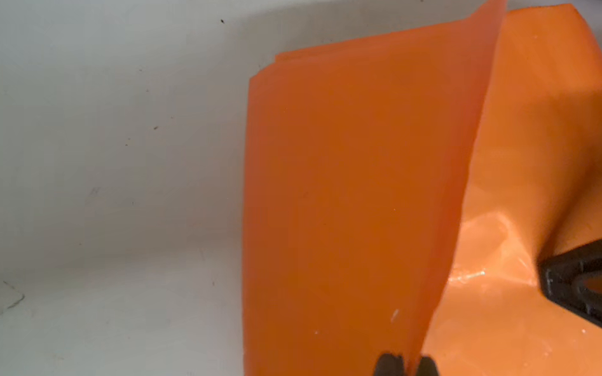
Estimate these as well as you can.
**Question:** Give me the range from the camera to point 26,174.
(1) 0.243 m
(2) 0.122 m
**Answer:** (1) 0.243 m

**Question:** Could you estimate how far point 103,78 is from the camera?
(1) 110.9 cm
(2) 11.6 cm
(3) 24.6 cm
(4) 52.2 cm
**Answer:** (3) 24.6 cm

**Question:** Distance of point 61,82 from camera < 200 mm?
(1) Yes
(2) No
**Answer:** (2) No

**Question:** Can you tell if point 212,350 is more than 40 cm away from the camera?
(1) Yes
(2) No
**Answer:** (2) No

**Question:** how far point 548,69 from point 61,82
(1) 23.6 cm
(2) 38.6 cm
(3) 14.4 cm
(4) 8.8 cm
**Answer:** (1) 23.6 cm

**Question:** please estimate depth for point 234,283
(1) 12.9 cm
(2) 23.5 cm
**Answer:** (2) 23.5 cm

